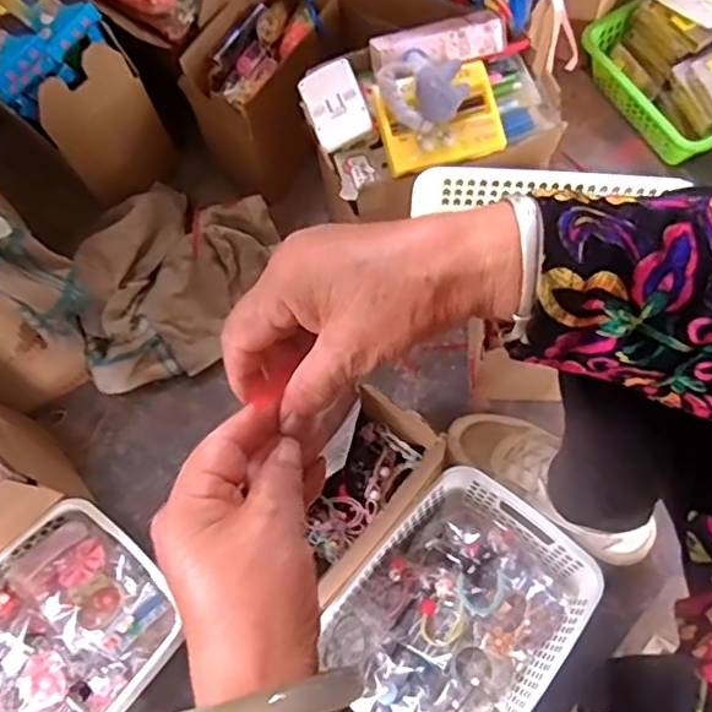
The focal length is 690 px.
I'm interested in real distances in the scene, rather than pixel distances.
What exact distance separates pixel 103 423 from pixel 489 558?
1.595 feet

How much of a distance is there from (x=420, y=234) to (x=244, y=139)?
0.617 meters

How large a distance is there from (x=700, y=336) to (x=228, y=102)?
66.5cm

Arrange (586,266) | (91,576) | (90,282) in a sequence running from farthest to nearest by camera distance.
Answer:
(90,282), (91,576), (586,266)

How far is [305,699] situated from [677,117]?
0.944 metres

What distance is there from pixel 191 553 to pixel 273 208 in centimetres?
71.5

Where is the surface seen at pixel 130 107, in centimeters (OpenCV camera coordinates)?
(-27.2, -29.9, 85.8)

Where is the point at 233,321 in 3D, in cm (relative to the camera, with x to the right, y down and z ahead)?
(-5.3, -1.5, 30.2)

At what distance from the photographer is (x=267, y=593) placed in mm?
246

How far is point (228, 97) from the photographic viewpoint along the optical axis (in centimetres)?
82.5

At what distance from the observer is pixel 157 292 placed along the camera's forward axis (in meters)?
0.838

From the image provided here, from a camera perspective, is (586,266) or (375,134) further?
(375,134)

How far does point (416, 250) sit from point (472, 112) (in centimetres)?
45.9

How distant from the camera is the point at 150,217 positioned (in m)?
0.871

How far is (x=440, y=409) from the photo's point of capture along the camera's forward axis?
831 mm

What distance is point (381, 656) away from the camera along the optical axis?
0.659 m

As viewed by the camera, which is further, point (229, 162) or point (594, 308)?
point (229, 162)

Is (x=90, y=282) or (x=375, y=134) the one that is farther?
(x=90, y=282)

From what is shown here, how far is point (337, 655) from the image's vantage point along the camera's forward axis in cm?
66.9

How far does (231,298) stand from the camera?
0.857 m

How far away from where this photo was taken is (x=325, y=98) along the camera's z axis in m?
0.724

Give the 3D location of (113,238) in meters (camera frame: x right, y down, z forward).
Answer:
(-0.290, -0.140, 0.840)

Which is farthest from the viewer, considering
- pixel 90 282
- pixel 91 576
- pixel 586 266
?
pixel 90 282
